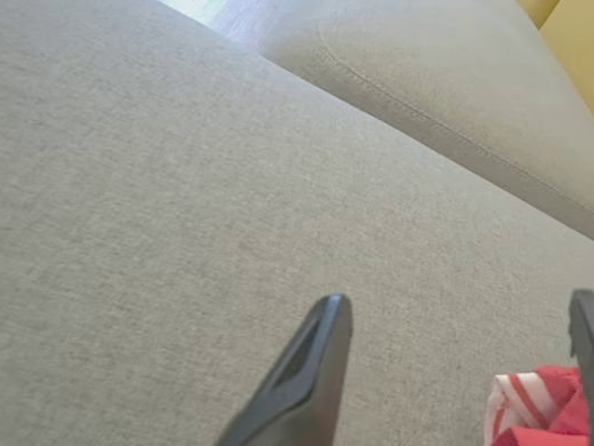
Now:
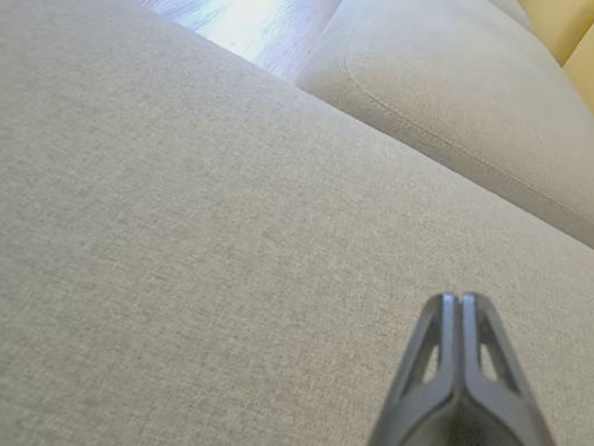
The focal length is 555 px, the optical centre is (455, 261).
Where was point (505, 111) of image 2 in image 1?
[486, 83]
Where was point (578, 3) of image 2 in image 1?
out of view
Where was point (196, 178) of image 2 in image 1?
[160, 180]
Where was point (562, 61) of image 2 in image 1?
[540, 25]
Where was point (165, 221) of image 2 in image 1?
[127, 236]
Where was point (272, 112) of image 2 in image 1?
[242, 94]
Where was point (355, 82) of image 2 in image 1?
[329, 50]
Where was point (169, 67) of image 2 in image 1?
[124, 42]
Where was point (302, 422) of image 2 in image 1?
out of view
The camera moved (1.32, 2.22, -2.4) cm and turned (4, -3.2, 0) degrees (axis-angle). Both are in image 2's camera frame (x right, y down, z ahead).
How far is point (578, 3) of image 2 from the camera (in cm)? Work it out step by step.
Same point in image 1: out of view, so can't triangulate
Depth by eye ≈ 172.5 cm
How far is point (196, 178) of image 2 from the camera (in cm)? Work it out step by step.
Same point in image 1: (160, 180)
Lens distortion: small
With the camera's turn undone = (160, 180) rotated by (-4, 3.2, 0) degrees = (201, 221)
Shift in y = 221 - 178 = 43 px
Pixels from centre = 221 - 261 = -40 px
Depth = (focal length · move down - pixels from centre · move ahead) / shift = (555 · 2.22 - (-40) · (-2.4)) / 43 = (1232.1 - 96) / 43 = 1136.1 / 43 = 26.4 cm
